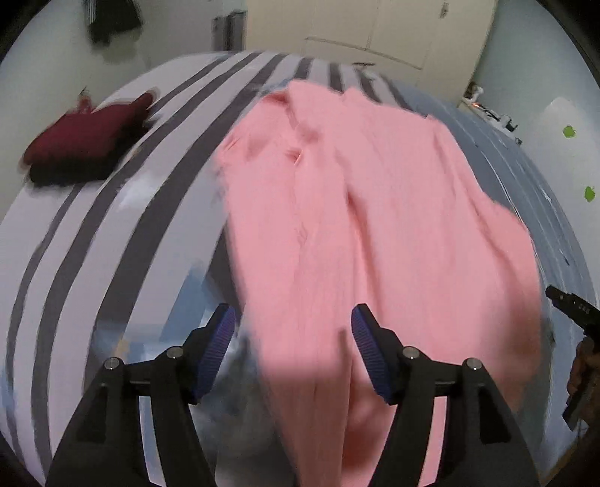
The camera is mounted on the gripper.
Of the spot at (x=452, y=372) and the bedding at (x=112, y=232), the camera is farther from the bedding at (x=112, y=232).
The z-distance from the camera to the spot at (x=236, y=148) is 264 millimeters.
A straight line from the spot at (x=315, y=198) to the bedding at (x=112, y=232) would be 220 millimeters long.
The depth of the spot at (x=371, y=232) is 213 millimeters.
